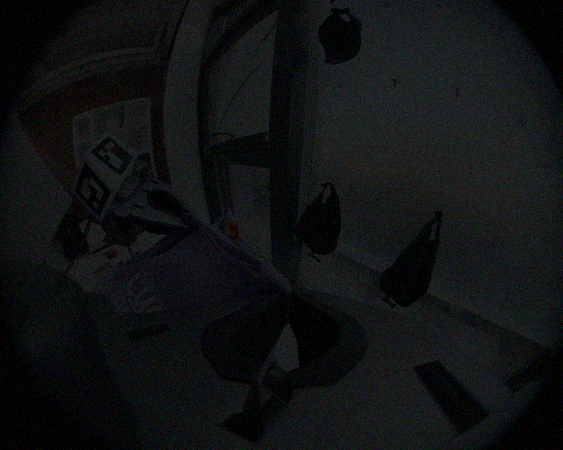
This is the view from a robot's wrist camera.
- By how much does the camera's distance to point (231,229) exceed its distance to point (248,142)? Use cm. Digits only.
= 52.4
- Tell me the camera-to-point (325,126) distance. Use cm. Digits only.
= 33.5
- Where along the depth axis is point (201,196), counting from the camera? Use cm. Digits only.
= 103.3
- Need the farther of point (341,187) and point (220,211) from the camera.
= point (220,211)
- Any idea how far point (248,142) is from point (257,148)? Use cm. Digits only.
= 6.6
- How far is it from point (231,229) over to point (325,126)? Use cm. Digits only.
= 93.0
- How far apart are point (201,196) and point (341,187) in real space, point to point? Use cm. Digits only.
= 114.4
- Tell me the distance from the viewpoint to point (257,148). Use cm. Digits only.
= 45.6
